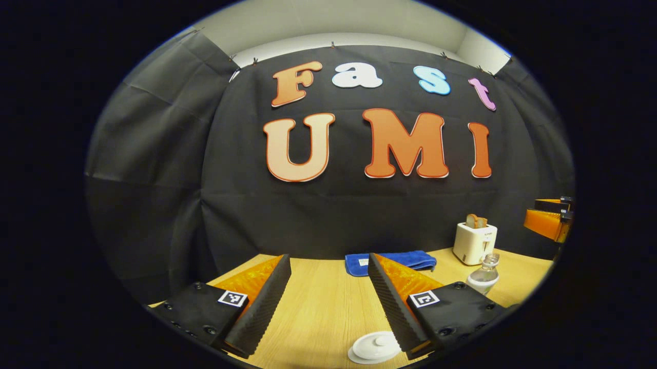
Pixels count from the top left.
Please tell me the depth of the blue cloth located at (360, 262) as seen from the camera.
~54.9 cm
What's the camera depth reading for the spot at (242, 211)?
~64.3 cm
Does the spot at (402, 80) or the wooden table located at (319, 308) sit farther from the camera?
the spot at (402, 80)
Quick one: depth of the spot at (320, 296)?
~36.2 cm
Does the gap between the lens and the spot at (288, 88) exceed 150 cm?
no
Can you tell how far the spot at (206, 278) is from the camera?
~51.2 cm
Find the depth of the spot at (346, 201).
~60.9 cm
